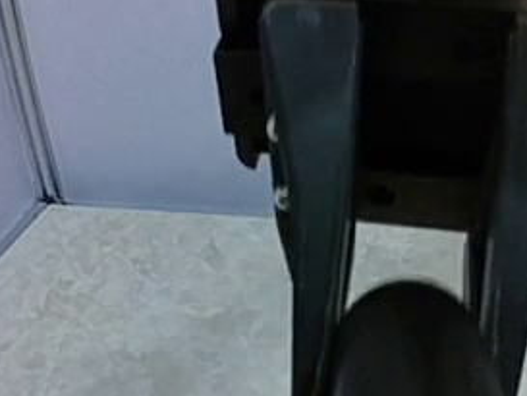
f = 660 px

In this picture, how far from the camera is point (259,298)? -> About 29.1 inches
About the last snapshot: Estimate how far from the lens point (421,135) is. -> About 6.0 inches
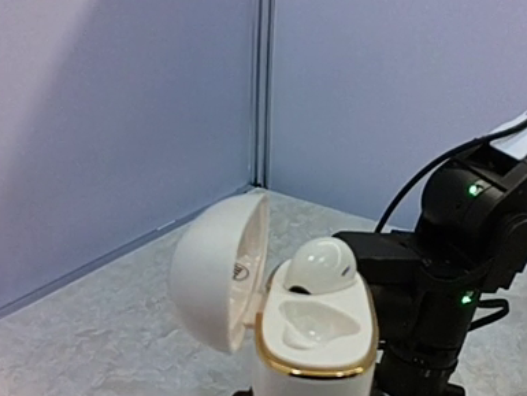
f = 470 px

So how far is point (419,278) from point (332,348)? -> About 8.8 inches
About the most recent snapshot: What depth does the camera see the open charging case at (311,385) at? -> About 2.8 inches
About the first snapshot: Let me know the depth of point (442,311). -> About 3.4 inches
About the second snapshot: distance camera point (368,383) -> About 3.0 inches
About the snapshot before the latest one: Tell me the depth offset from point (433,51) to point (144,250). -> About 28.1 inches
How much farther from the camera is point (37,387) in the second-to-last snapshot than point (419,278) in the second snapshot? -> 14.4 inches
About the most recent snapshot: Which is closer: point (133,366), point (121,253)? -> Point (133,366)
